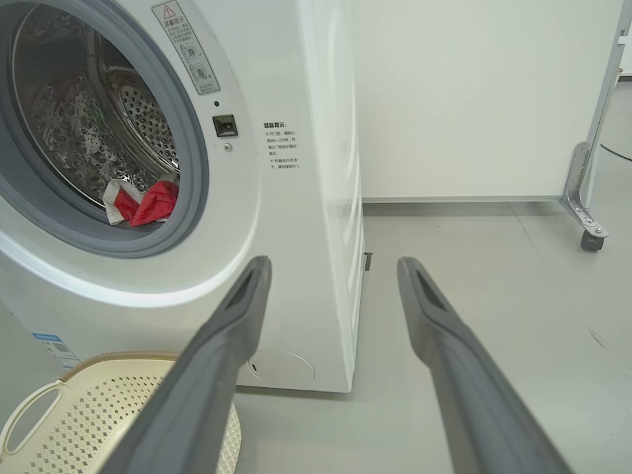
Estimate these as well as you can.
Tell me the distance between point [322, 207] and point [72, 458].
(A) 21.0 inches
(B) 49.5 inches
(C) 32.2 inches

A

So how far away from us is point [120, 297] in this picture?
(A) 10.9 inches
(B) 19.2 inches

B

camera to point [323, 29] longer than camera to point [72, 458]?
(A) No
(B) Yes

A

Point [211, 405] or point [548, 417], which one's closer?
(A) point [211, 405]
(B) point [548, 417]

A

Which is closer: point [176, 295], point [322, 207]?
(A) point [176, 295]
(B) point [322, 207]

B

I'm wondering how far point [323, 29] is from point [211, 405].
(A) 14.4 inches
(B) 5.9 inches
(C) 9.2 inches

A

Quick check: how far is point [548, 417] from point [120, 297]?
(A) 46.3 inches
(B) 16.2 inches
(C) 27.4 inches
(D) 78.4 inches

C

